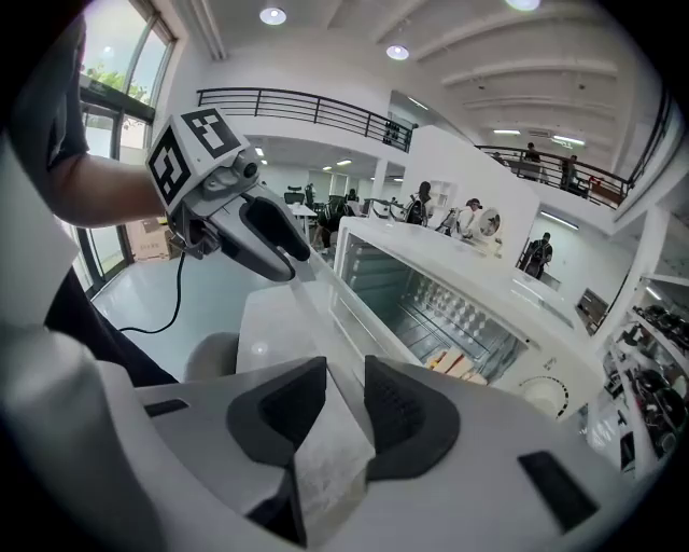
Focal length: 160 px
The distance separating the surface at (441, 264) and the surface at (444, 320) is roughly 0.32 metres.
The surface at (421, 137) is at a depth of 3.71 metres.
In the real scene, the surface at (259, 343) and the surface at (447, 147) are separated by 5.20 metres, point to point.
